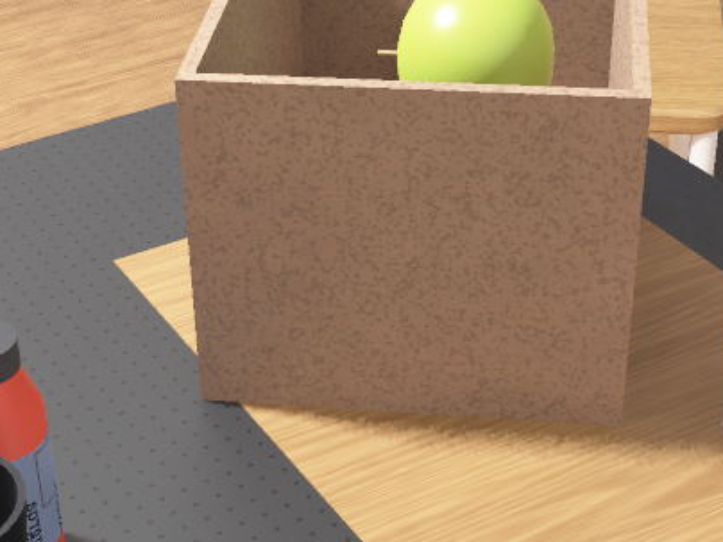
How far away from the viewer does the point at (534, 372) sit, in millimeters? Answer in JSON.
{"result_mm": 770}
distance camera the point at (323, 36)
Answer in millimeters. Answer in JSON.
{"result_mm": 1013}
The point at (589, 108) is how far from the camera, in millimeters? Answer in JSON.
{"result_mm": 694}
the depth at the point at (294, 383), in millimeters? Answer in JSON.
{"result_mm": 790}
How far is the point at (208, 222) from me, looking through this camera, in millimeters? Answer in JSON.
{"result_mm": 747}
